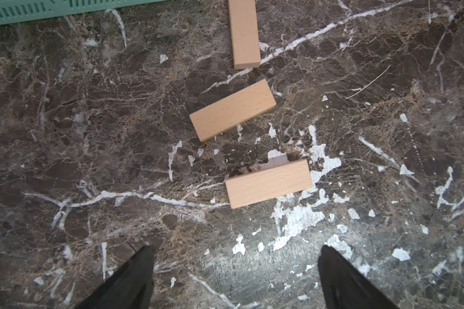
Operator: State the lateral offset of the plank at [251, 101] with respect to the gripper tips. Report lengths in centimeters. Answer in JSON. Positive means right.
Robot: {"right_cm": 1.5}
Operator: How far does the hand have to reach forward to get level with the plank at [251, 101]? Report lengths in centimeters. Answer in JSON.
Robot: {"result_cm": 14.1}
